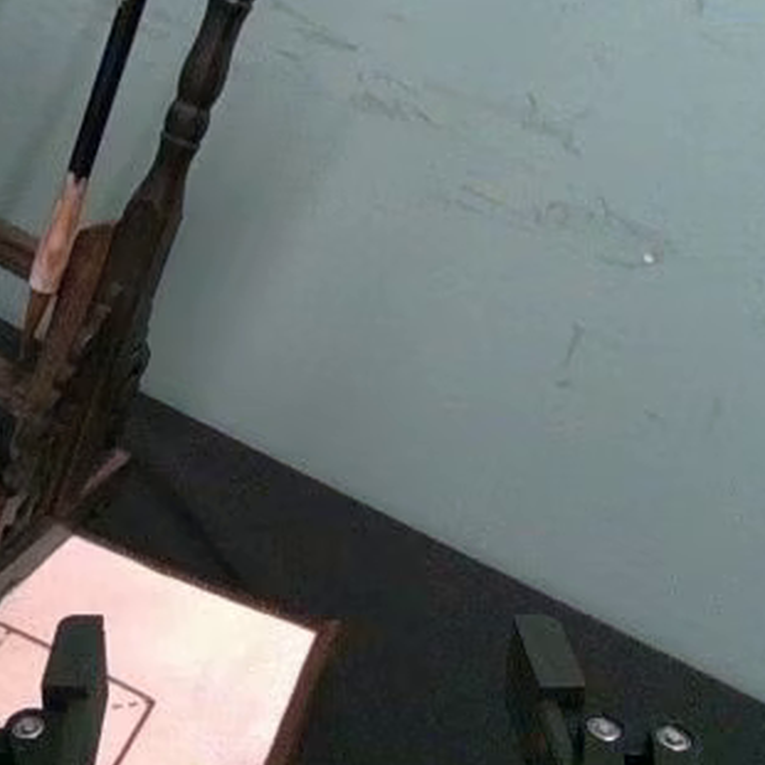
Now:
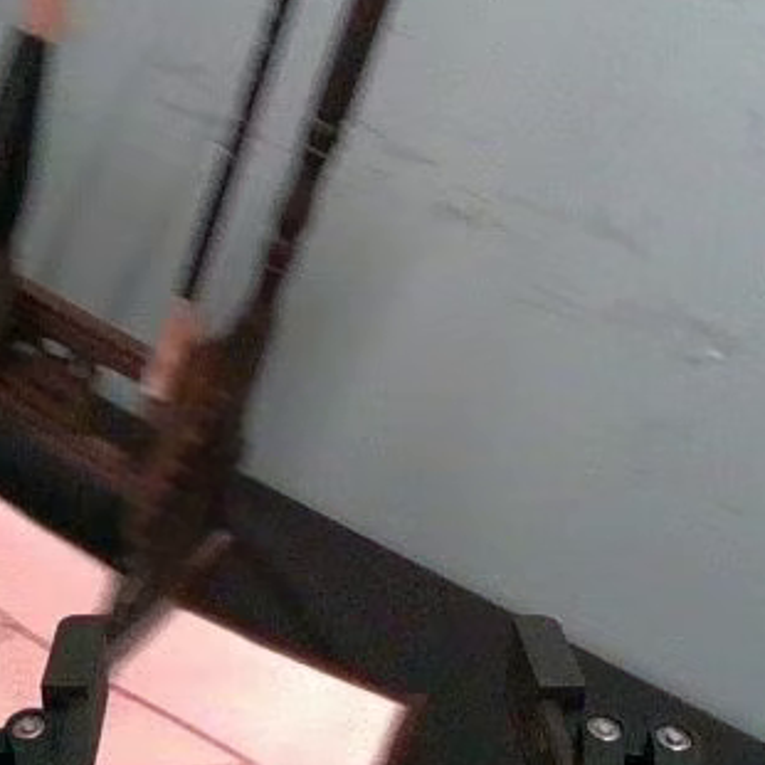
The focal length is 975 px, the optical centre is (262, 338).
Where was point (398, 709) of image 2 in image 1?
[311, 638]
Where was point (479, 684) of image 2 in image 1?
[396, 609]
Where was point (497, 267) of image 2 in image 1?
[420, 163]
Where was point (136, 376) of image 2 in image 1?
[22, 270]
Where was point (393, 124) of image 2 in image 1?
[310, 1]
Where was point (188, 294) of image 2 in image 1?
[81, 170]
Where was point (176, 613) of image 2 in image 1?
[66, 537]
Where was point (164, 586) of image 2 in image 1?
[52, 507]
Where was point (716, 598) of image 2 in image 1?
[637, 514]
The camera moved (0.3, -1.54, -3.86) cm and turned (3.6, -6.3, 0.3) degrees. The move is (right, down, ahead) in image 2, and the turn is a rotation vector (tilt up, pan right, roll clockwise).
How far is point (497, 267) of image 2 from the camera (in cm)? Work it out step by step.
Match in image 1: (420, 163)
Lens distortion: small
Corrected for the turn = (420, 163) rotated by (-3.6, 6.3, -0.3) degrees = (530, 221)
Shift in y = 221 - 267 = -46 px
Pixels from centre = 221 - 338 = -117 px
Depth = (focal length × move down - pixels from centre × move ahead) / shift = (975 × (-1.54) - (-117) × (-3.86)) / (-46) = (-1501.5 - 451.62) / (-46) = -1953.12 / (-46) = 42.5 cm
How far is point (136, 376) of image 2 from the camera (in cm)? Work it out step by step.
Match in image 1: (22, 270)
Lens distortion: small
Corrected for the turn = (22, 270) rotated by (-3.6, 6.3, -0.3) degrees = (133, 333)
Shift in y = 333 - 376 = -43 px
Pixels from centre = 333 - 338 = -5 px
Depth = (focal length × move down - pixels from centre × move ahead) / shift = (975 × (-1.54) - (-5) × (-3.86)) / (-43) = (-1501.5 - 19.3) / (-43) = -1520.8 / (-43) = 35.4 cm
